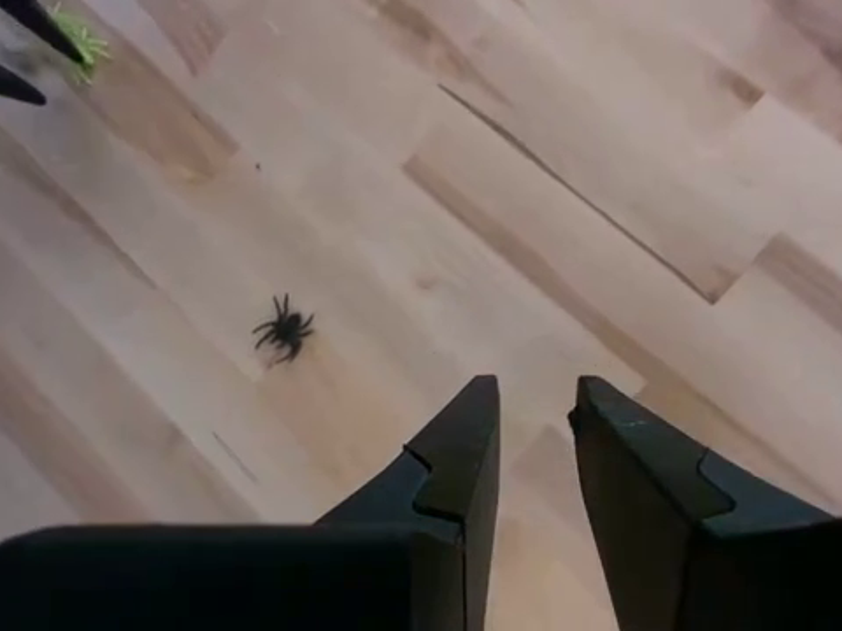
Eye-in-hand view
Image vertical correction to aim the jaws at the green spider at x=90, y=44 = Up
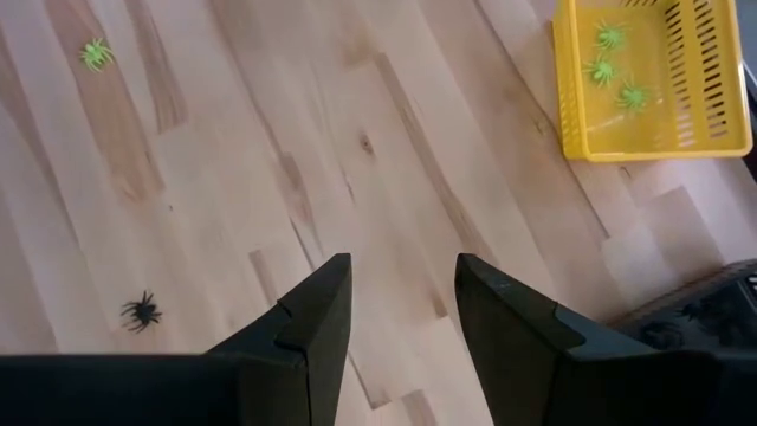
Image vertical correction to aim the jaws at the yellow bin at x=677, y=57 = Up
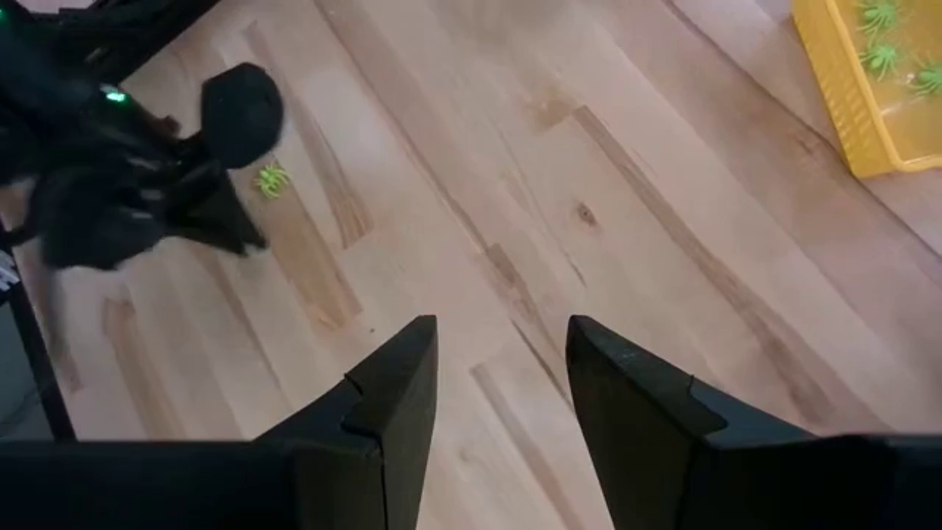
Image vertical correction to aim the jaws at the yellow bin at x=888, y=153 = Up
